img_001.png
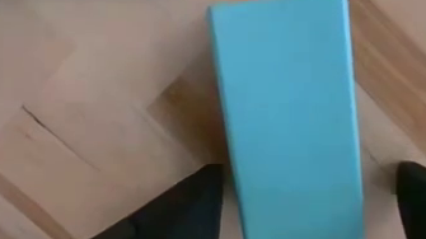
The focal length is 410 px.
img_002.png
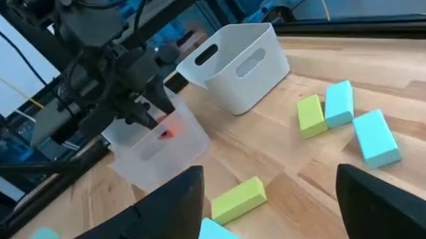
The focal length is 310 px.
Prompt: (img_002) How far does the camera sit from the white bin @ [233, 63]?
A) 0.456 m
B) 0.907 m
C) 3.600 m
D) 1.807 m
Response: A

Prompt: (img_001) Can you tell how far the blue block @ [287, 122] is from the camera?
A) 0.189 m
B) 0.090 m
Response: B

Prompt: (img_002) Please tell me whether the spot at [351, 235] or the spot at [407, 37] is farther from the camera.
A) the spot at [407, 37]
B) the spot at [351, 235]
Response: A

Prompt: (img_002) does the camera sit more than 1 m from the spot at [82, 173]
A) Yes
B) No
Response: B

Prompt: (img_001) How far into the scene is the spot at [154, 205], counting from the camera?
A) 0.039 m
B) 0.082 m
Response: B

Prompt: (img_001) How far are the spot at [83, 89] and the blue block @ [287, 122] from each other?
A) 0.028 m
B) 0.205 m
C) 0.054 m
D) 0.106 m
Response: C

